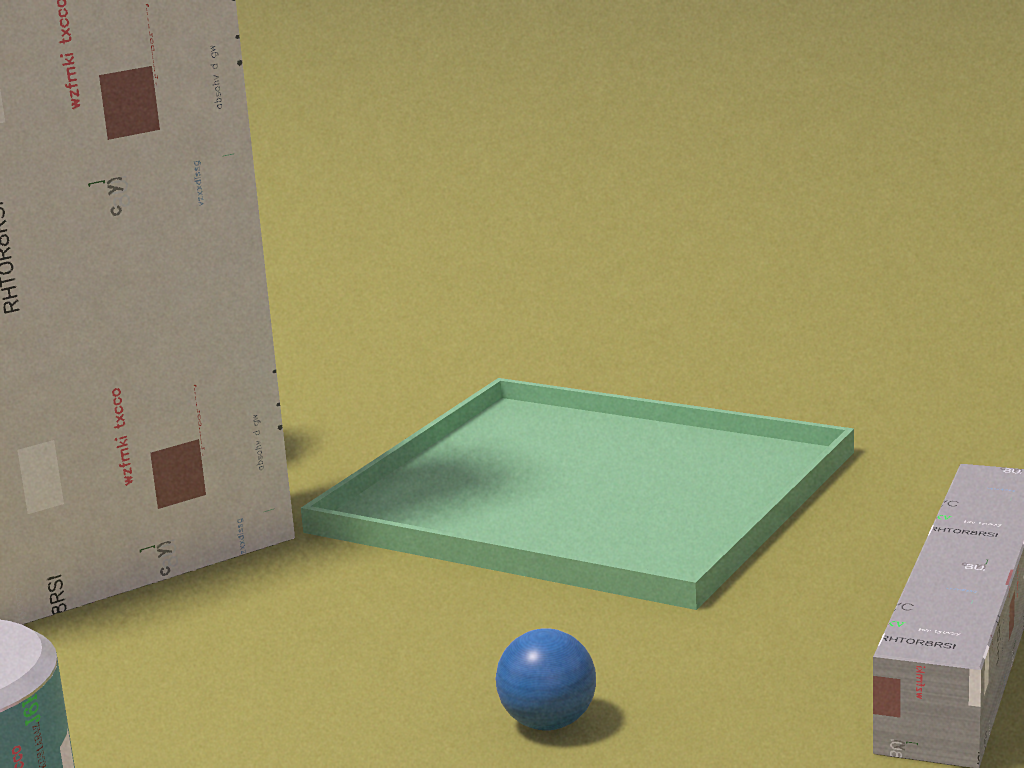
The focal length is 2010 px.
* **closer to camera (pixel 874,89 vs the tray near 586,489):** the tray near 586,489
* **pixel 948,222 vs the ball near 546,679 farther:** pixel 948,222
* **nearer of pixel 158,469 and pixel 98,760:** pixel 98,760
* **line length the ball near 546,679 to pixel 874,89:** 115.6 centimetres
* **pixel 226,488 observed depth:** 95.4 centimetres
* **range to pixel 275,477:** 96.8 centimetres
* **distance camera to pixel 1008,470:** 90.1 centimetres
